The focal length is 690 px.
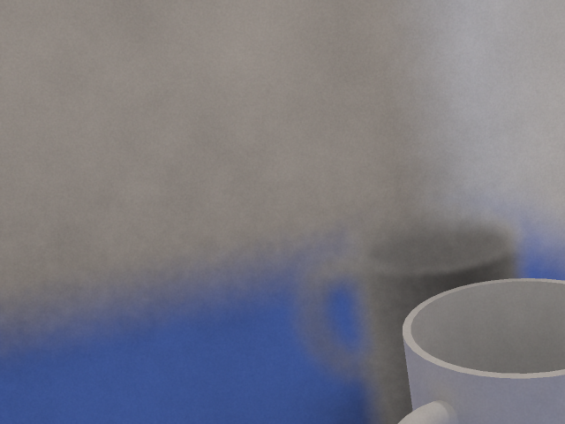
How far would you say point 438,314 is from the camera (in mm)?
274

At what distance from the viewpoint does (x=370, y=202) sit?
0.279 metres

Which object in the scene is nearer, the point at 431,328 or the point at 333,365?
the point at 431,328

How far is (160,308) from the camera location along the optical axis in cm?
28.2

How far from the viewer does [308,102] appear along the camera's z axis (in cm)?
26.8

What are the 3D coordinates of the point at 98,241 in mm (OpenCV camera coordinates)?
(-72, 12, 273)

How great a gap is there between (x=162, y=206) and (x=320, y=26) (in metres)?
0.092

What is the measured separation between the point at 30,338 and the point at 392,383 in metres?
0.152

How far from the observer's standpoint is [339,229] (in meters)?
0.281

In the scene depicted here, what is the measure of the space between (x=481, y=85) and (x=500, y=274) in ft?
0.261

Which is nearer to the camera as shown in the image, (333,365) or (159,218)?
(159,218)

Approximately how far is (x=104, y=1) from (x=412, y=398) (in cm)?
18.2

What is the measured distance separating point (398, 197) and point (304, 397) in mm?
95

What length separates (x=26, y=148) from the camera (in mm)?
262

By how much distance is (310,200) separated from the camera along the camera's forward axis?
0.908ft

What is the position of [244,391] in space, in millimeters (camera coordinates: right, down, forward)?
(-16, 76, 294)

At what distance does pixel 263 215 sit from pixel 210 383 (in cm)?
7.6

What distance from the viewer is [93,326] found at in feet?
0.922

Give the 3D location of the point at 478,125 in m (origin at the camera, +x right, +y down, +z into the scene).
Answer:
(0.078, -0.034, 0.276)

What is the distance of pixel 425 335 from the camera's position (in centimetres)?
26.9
